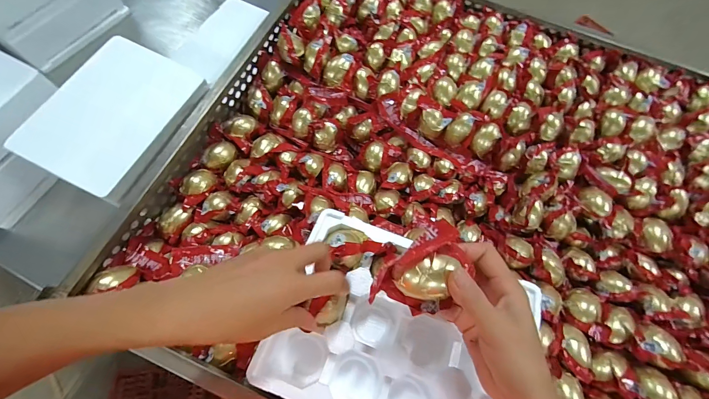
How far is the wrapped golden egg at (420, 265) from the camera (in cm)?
27.5
